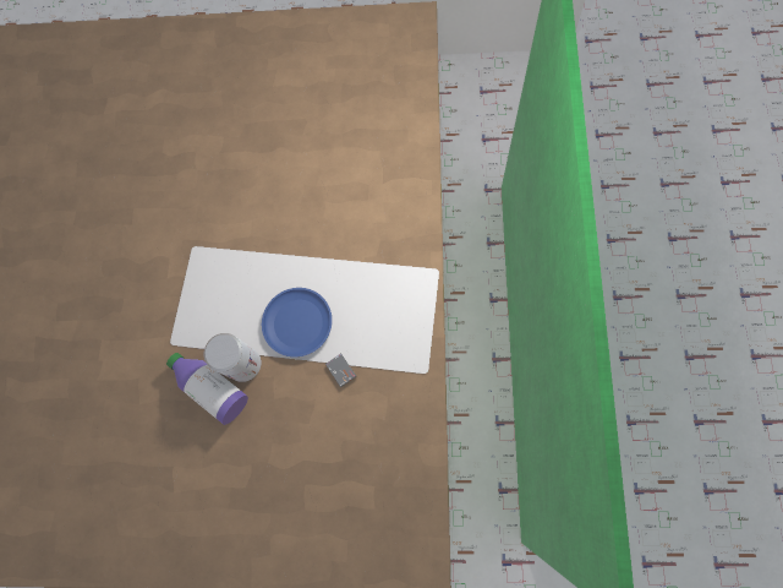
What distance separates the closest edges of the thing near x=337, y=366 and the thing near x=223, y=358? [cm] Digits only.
12.1
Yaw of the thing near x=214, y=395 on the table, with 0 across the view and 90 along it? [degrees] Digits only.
37
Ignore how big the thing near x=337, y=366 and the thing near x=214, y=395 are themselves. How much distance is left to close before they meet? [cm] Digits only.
14.9
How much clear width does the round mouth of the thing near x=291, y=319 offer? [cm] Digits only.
12.6
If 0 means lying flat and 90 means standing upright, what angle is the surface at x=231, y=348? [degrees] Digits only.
1
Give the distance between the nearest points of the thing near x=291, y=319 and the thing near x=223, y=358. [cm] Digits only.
2.5
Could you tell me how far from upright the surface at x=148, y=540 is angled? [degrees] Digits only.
90
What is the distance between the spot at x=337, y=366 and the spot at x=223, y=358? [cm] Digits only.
20.7
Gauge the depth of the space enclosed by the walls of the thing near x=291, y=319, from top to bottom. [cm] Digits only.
1.3
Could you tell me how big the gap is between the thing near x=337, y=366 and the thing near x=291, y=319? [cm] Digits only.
3.0
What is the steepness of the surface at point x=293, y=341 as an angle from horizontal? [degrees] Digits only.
1
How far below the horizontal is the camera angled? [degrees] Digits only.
73
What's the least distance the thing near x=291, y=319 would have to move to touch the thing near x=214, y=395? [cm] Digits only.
9.3
